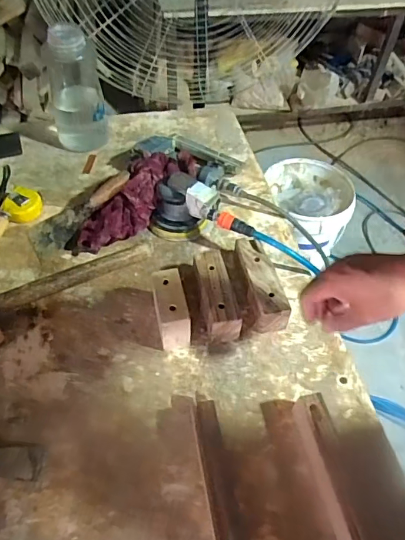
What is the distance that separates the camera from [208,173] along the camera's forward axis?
2.758ft

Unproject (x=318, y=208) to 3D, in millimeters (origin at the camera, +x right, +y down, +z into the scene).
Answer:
(369, -198, 1417)

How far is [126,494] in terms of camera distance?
0.526m

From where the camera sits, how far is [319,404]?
562 mm

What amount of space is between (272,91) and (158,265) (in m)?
1.464

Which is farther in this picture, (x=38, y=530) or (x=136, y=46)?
(x=136, y=46)

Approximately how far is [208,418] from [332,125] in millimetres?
1968

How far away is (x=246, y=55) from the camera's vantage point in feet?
6.737

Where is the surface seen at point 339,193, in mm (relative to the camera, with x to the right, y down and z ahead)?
(444, -247, 1435)

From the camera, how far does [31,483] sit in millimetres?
528

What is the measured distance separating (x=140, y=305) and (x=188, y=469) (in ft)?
0.833

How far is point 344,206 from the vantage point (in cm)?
137.3

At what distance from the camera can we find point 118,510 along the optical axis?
51.5 cm

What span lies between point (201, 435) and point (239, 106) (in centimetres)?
172.6

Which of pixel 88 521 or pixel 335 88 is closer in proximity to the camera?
pixel 88 521

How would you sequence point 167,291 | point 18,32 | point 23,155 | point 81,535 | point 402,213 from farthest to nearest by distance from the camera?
point 402,213, point 18,32, point 23,155, point 167,291, point 81,535

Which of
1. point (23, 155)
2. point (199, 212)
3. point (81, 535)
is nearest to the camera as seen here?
point (81, 535)

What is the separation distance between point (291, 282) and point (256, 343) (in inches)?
5.19

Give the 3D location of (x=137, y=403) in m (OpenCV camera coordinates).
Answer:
(-0.087, 0.178, 0.591)

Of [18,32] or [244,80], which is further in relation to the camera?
[244,80]

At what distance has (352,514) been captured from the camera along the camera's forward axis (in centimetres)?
50.2

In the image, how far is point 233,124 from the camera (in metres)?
1.023

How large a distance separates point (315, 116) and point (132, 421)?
187.9 cm
